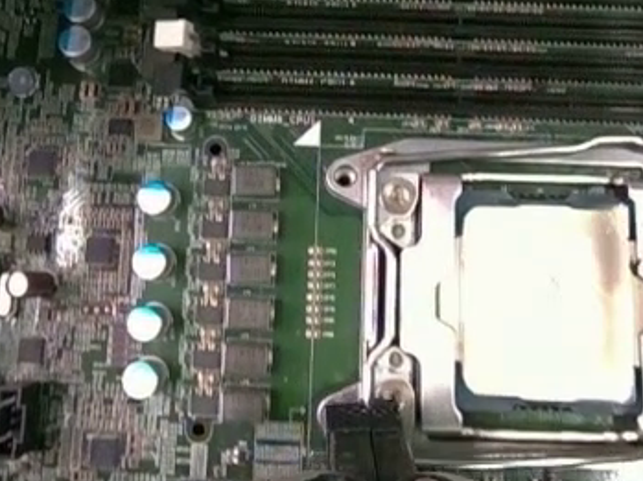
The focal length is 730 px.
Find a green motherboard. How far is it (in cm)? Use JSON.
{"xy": [50, 249], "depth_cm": 17.6}
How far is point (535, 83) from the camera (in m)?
0.18
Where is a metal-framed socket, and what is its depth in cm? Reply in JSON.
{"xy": [384, 249], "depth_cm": 17.1}
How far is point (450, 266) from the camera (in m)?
0.17
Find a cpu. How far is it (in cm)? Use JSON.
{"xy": [548, 292], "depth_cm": 16.6}
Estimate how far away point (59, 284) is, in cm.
17.5
